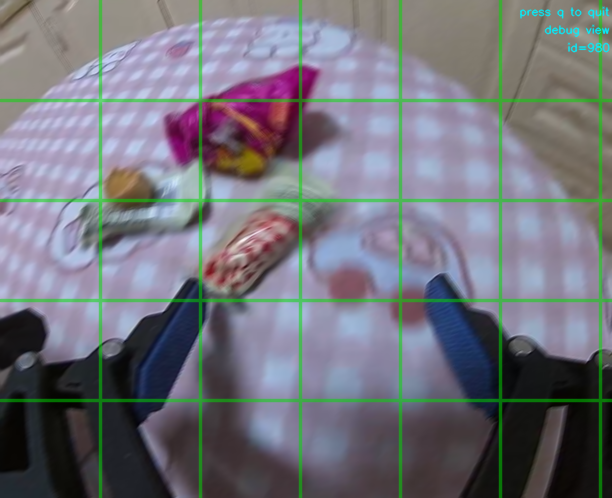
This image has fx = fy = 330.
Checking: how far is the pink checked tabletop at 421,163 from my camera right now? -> 14.1 centimetres
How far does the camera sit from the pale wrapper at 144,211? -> 14.6 centimetres
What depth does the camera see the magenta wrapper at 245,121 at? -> 13.0 centimetres
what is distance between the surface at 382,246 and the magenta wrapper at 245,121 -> 7.7 centimetres
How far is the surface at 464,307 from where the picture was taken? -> 9.1 centimetres
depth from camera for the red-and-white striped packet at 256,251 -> 12.7 centimetres
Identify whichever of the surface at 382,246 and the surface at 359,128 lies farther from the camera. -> The surface at 359,128
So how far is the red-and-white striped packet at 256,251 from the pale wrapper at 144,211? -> 6.4 centimetres
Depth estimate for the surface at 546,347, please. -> 10.1 centimetres
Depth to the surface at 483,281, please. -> 11.7 centimetres
